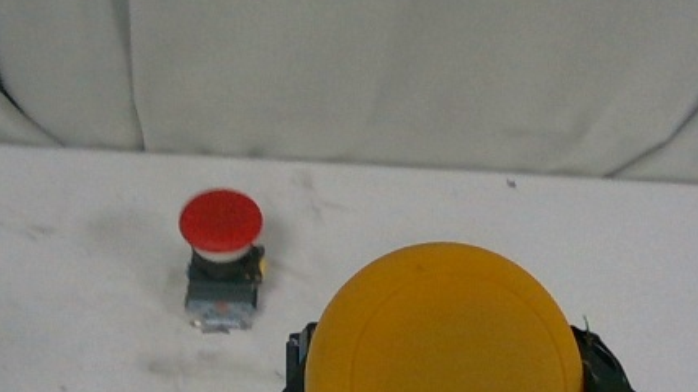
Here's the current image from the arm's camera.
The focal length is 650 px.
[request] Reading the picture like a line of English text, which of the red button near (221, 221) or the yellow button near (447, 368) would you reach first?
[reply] the red button
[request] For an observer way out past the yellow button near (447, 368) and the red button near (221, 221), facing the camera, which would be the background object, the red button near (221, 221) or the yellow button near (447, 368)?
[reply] the yellow button
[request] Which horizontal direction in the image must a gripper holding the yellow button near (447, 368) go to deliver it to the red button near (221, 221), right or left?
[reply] left
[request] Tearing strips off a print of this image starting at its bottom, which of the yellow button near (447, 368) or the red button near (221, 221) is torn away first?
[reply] the yellow button
